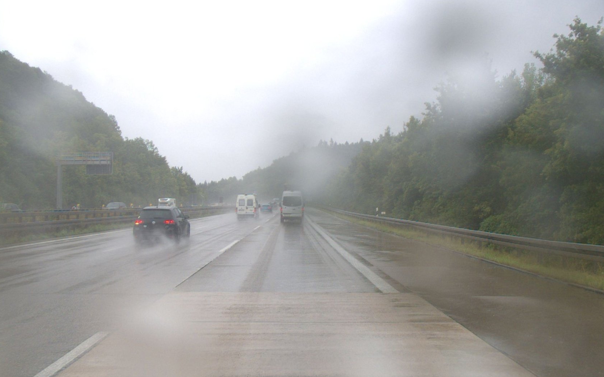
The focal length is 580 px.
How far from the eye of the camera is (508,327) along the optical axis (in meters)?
7.36

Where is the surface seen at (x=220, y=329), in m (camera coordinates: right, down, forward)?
(-0.99, 1.62, 7.00)

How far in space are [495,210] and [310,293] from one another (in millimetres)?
24125

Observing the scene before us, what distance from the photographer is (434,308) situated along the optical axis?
8443 millimetres

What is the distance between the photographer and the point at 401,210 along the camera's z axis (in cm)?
4935

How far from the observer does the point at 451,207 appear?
119 feet

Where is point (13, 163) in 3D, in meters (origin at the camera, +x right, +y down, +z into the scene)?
(-38.80, -3.26, 78.26)

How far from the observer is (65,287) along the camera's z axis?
10296 millimetres

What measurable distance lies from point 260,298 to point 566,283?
6.52 metres

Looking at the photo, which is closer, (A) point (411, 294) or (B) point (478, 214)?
(A) point (411, 294)

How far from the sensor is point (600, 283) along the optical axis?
35.1 ft

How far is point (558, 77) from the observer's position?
54.4ft

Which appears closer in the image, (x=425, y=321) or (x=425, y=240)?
(x=425, y=321)

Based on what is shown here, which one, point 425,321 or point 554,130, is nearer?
point 425,321

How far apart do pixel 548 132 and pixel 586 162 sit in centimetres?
460

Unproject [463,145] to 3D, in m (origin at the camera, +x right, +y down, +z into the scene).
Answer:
(9.67, -2.45, 34.97)

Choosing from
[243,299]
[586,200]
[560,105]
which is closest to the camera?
[243,299]

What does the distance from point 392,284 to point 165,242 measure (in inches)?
385

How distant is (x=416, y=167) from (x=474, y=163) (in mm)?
12318

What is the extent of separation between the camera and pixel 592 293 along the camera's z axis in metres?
10.6

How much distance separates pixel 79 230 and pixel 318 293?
23.0m

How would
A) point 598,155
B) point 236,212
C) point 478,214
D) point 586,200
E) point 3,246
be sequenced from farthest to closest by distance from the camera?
point 236,212 → point 478,214 → point 3,246 → point 586,200 → point 598,155

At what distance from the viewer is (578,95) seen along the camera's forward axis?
17.0 metres
